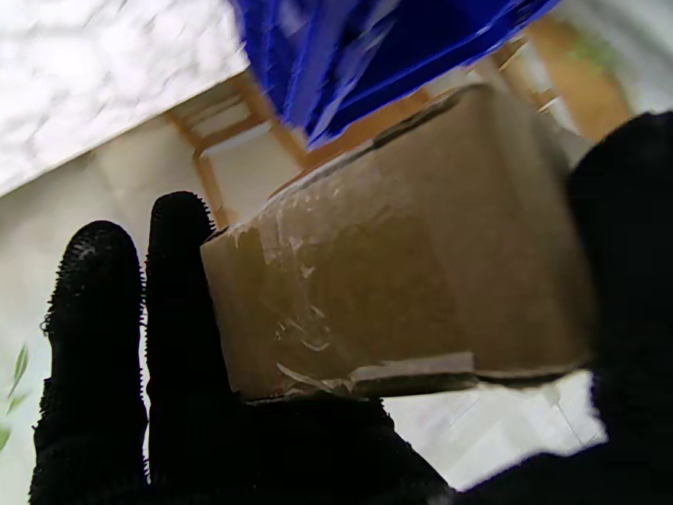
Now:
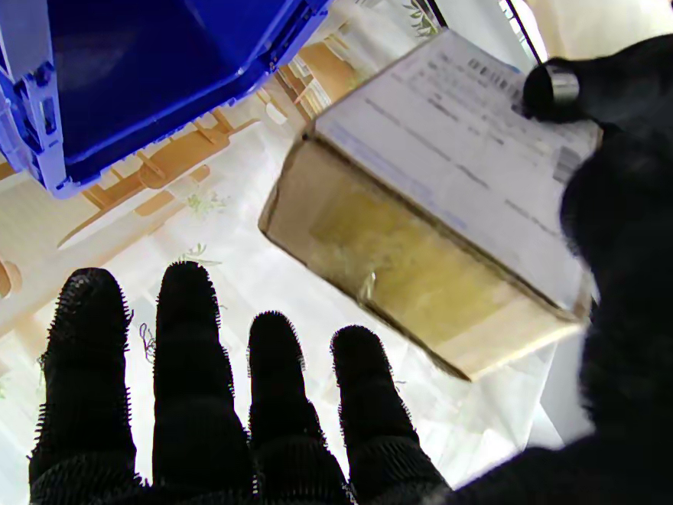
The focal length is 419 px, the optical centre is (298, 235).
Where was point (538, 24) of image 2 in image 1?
out of view
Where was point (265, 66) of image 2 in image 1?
[513, 21]
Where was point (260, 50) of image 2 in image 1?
[508, 8]
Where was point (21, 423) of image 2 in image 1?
hidden
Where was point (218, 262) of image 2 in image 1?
hidden
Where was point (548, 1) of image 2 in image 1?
out of view
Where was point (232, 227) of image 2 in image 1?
hidden
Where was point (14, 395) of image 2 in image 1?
hidden
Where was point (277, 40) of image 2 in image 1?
out of view
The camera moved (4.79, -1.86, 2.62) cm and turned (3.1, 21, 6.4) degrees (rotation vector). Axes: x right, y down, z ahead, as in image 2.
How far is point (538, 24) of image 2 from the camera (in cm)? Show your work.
Same point in image 1: out of view, so can't triangulate
Depth: about 205.7 cm
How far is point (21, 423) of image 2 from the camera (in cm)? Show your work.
Same point in image 1: hidden, so can't triangulate
Depth: about 47.5 cm
